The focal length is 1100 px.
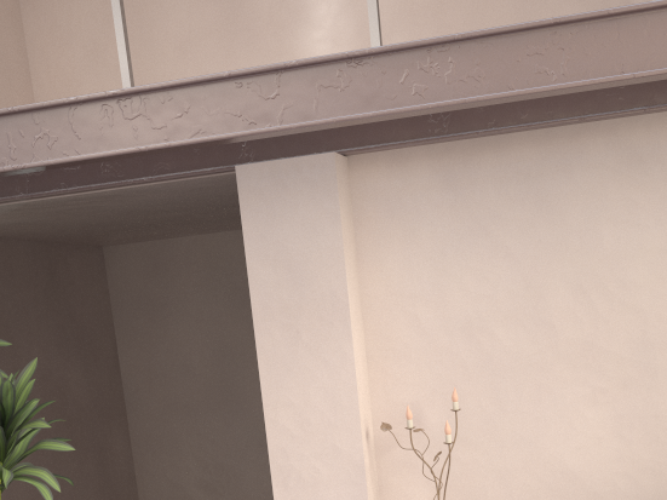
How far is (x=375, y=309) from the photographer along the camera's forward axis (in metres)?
4.50

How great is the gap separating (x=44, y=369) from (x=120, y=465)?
1.02 m

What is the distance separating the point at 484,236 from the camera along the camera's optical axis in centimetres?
440

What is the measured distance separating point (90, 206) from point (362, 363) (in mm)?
1618

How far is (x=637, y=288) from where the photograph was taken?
4229 mm

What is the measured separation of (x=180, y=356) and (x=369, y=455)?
315cm

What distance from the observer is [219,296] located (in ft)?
23.8

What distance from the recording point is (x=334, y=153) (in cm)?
438

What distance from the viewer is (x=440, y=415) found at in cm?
441

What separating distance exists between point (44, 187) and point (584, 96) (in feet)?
7.31

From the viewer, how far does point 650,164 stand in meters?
4.24

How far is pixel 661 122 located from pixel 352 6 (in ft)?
8.52

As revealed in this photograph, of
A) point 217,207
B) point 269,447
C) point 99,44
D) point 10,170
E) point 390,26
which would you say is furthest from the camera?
point 99,44

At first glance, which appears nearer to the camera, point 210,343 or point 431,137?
point 431,137

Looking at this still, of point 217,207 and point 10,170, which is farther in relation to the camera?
point 217,207

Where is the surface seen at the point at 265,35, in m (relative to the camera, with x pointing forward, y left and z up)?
(6.59, 0.37, 1.11)

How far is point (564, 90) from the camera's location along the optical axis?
11.9 feet

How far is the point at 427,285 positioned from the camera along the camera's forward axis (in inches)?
175

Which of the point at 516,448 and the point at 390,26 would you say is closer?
the point at 516,448

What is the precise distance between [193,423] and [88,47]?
2.29m

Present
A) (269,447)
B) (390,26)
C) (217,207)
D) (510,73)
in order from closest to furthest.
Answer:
(510,73) < (269,447) < (217,207) < (390,26)

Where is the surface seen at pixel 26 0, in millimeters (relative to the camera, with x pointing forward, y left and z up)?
(6994, 1753, 1354)

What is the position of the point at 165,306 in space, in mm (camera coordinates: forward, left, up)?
(7359, 1094, -371)
